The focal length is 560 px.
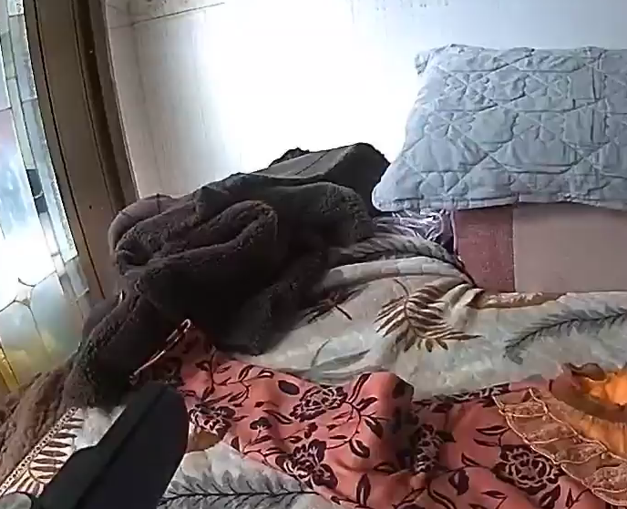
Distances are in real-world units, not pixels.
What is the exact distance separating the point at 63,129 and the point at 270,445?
938mm

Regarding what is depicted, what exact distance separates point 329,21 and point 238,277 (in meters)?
0.628

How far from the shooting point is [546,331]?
2.334ft

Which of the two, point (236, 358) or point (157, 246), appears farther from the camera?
point (157, 246)

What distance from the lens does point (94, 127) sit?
1263mm

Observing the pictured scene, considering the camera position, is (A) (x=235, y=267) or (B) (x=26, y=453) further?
(A) (x=235, y=267)

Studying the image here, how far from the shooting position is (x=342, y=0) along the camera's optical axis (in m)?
1.080

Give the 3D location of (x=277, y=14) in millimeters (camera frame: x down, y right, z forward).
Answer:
(-521, -94, 1147)

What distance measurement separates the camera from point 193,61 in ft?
4.189

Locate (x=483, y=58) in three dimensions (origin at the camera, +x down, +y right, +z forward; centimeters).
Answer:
(-35.5, 29.9, 93.3)

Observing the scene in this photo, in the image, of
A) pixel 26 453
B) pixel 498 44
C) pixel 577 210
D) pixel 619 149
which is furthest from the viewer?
pixel 498 44

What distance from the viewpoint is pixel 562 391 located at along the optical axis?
575mm

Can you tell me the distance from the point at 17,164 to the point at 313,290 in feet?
2.351

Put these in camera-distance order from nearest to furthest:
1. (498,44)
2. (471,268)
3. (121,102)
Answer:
(471,268) < (498,44) < (121,102)

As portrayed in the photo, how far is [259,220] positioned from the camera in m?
0.819

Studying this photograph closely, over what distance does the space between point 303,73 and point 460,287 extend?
2.003 feet

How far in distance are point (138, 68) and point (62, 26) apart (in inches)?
10.28

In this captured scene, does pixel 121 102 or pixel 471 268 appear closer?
pixel 471 268

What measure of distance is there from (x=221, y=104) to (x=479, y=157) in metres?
0.732

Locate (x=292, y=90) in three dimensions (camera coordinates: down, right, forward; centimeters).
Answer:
(-36.2, -5.5, 121.2)

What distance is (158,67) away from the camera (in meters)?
1.322

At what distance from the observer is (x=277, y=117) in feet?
4.113

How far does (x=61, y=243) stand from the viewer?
47.51 inches
